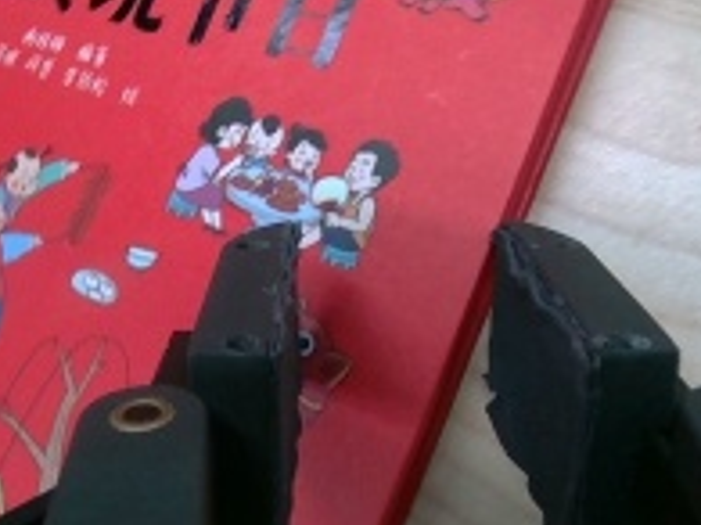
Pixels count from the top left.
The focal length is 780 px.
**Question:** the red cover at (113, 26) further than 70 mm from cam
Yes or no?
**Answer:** yes

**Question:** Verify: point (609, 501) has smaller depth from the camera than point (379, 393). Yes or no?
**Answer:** yes

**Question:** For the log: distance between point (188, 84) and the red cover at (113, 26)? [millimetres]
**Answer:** 25

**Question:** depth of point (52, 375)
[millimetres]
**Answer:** 146

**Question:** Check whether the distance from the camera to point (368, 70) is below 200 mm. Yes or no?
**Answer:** yes

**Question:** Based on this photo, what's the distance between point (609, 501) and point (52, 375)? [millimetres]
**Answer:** 107

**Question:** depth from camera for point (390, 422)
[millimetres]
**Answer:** 108

